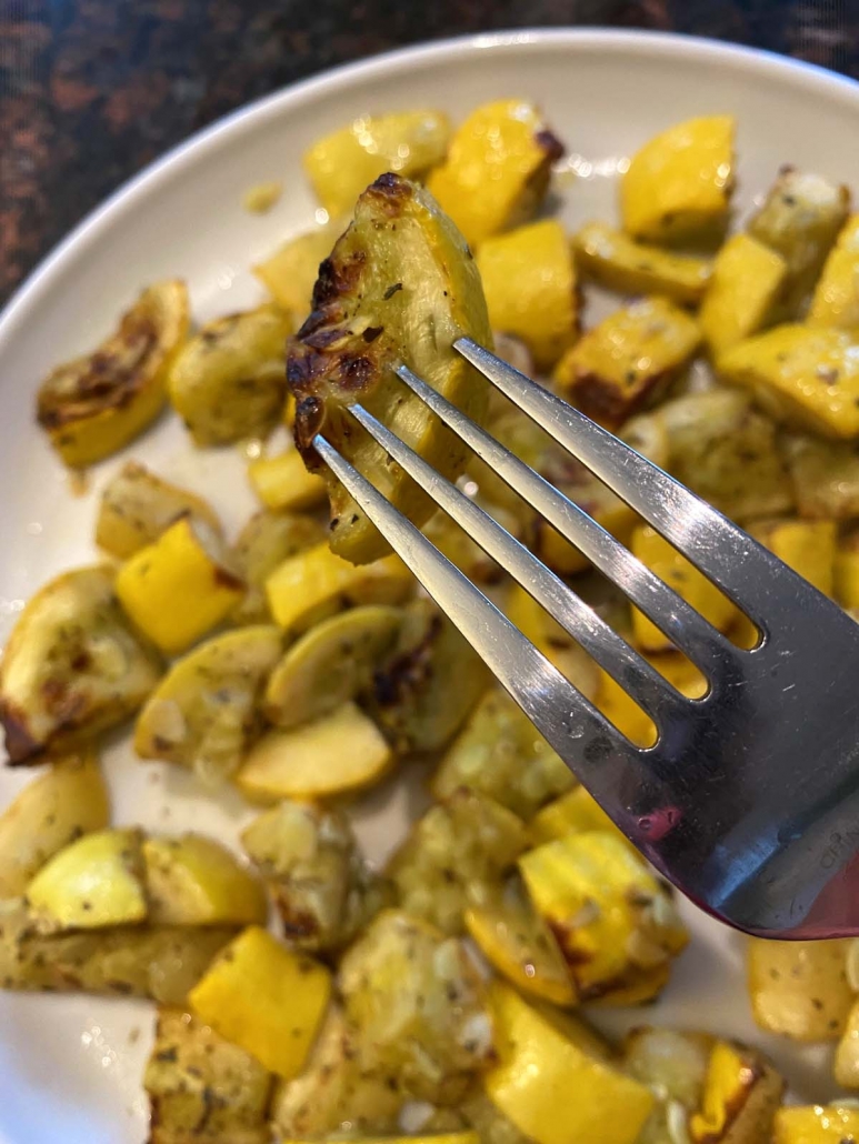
[request] How far does the fork tine at (492,638) extend at its longest (centimetres)? A rough figure will do. Digits only.
[reply] 4
[request] How much is the width of the yellow summer squash piece at (382,335) (centimetres)? A rough figure will do. Digits only.
[reply] 2
[request] Along the viewing direction, how far away is the fork tine at (492,638) (centimetres)? A rough figure will do. Digits only.
[reply] 13
[request] Judging from the image, how far is the fork tine at (492,638) from the yellow summer squash piece at (382,335) (centimetres)? A rough figure will do. Digits only.
[reply] 4
[request] Give an estimate of the overall length of the yellow summer squash piece at (382,335). Answer in centimetres. A rough figure will do. Digits only.
[reply] 4
